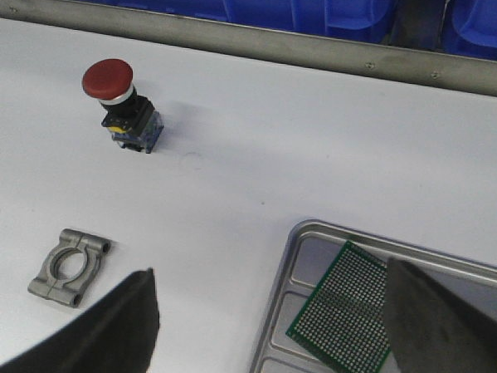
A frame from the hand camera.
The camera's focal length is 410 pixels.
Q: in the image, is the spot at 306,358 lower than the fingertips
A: Yes
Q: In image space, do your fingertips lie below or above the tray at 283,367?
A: Above
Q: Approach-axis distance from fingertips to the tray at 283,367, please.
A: Approximately 4.1 in
